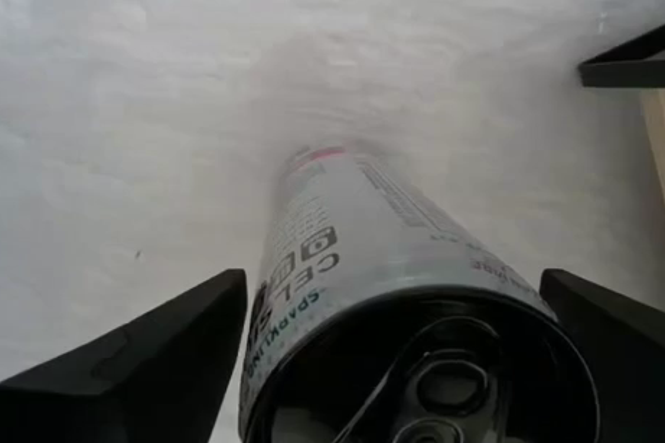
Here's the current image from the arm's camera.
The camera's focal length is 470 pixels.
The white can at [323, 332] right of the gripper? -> No
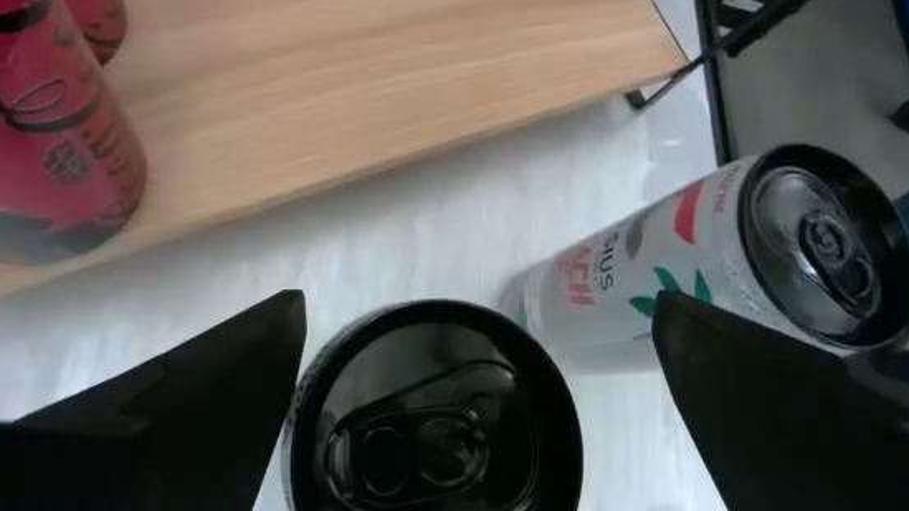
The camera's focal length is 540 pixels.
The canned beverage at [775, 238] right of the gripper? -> Yes
